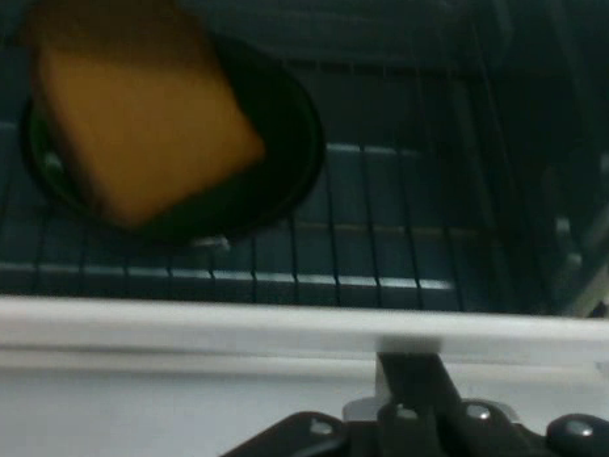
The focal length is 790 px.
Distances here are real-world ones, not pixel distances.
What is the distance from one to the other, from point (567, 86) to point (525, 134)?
0.139 feet

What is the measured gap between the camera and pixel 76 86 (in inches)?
15.20

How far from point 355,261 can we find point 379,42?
0.15 metres

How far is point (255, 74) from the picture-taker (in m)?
0.42

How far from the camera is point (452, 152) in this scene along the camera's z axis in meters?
0.48

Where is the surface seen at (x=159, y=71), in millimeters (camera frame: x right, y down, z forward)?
(-73, -79, 399)

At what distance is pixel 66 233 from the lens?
0.42 metres

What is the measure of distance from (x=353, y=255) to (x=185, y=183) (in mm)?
103

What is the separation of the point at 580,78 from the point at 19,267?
29.3 centimetres

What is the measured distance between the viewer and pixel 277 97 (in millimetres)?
412

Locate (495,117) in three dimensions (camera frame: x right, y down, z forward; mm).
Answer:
(112, -65, 473)

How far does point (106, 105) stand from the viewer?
386mm

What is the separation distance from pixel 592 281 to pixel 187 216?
19.0 cm

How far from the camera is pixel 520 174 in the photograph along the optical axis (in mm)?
439

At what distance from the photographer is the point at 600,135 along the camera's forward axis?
367mm

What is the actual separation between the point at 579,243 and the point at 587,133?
0.05m

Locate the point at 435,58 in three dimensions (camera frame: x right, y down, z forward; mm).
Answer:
(82, -107, 504)

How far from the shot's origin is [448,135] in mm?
482
